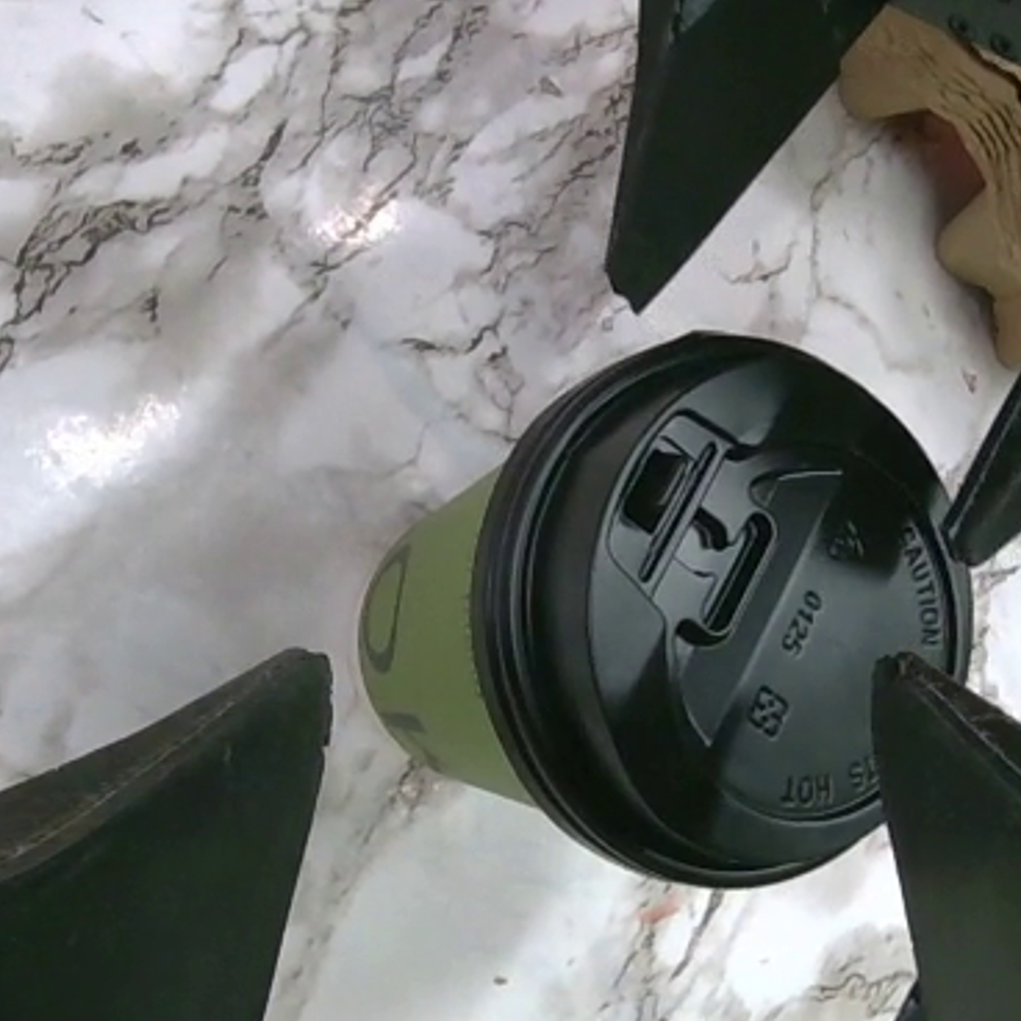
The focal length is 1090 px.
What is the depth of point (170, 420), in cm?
23.9
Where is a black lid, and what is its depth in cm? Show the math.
Position in the image: (711, 520)
Edges: (582, 839), (842, 377)
Size in the image = sqrt((842 - 582)**2 + (839 - 377)**2) = 530 px
Physical size ~ 8.4 cm
Depth = focal length * physical size / size in the image = 1090 * 8.4 / 530 = 17.3 cm
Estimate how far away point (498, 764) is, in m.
0.185
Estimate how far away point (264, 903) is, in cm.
12.5
